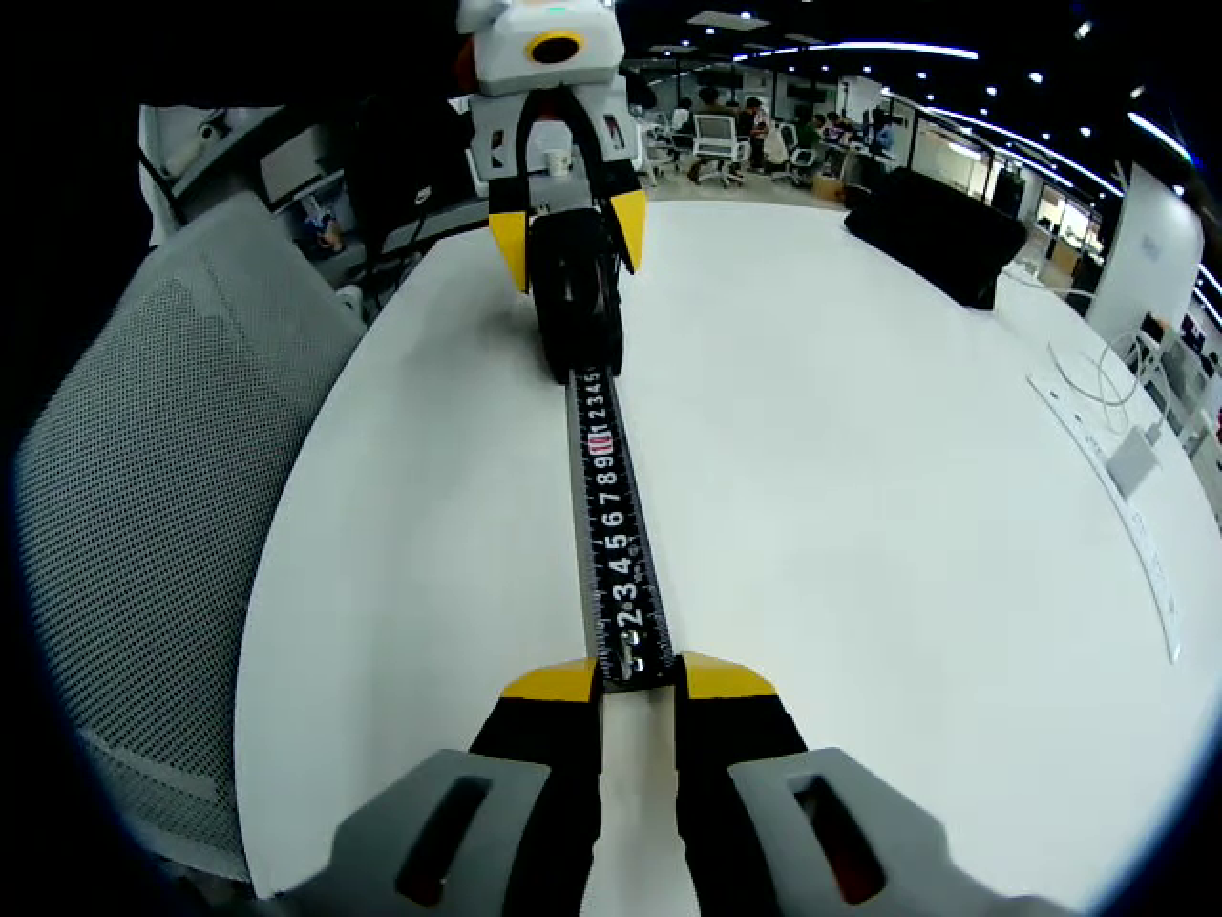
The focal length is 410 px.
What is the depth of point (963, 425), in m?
0.189
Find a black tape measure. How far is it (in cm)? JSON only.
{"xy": [634, 650], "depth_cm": 12.1}
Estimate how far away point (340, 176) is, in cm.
74.7
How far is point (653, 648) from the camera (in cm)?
12.2
